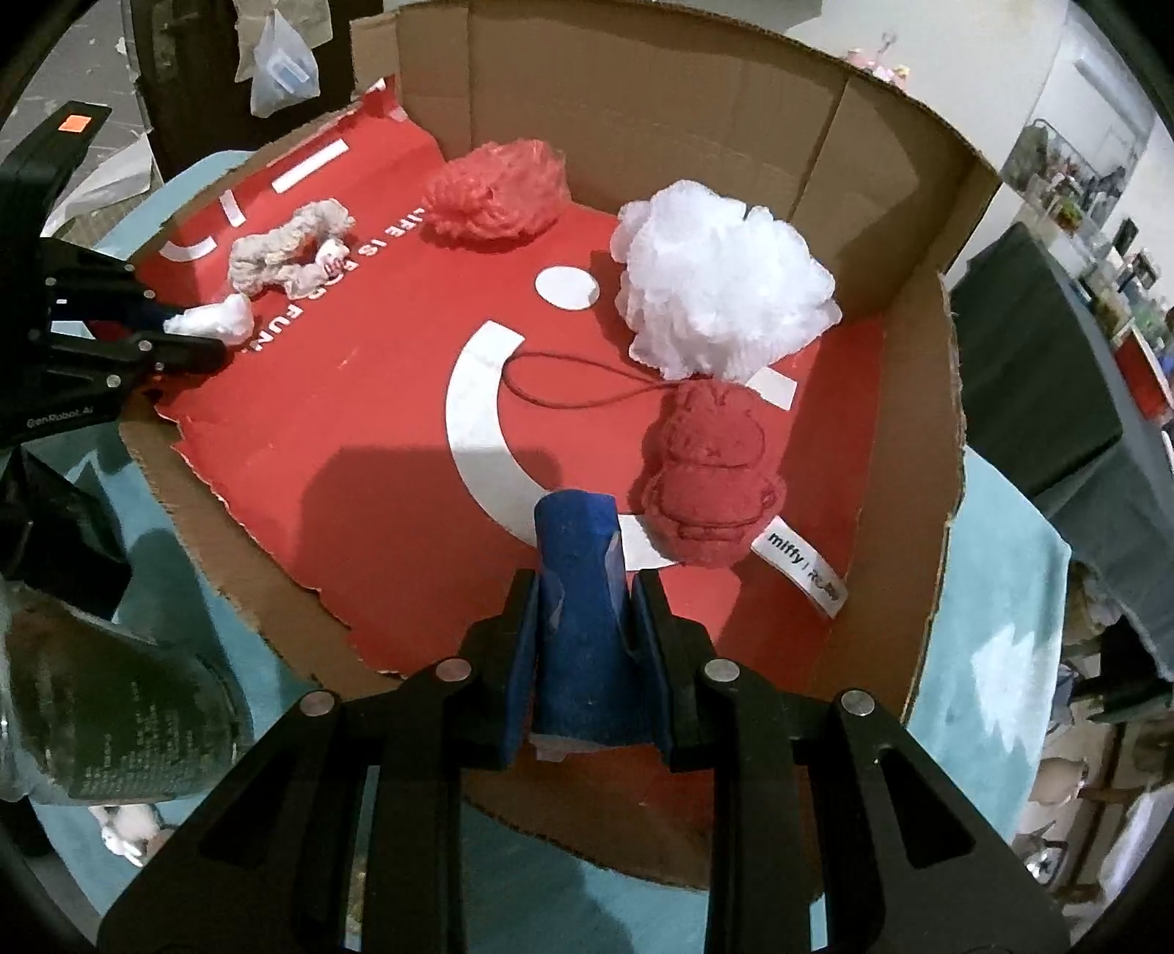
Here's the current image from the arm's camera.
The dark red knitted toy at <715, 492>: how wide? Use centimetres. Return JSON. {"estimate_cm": 4.0}
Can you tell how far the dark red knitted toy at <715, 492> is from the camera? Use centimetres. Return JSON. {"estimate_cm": 13.2}
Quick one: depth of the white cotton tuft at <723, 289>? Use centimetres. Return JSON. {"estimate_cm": 14.8}
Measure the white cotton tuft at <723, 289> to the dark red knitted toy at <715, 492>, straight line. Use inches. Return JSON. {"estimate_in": 2.9}
